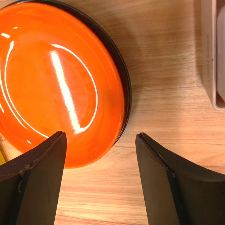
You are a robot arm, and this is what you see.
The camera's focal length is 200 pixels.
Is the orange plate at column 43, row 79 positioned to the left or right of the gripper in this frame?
Left
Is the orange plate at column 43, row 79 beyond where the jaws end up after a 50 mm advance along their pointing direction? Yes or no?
Yes
